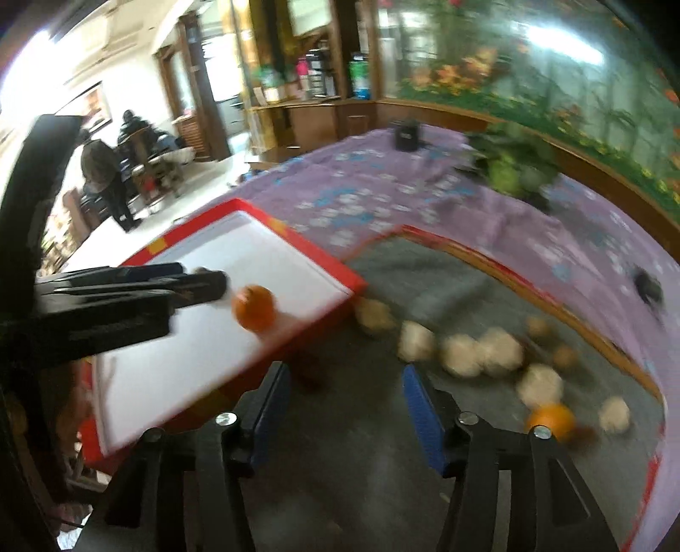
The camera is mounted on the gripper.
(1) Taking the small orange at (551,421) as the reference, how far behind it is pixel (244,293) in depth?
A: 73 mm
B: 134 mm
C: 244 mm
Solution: A
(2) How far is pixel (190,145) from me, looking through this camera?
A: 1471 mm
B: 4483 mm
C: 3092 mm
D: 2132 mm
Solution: C
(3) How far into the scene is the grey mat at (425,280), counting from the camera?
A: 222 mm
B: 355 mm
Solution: A
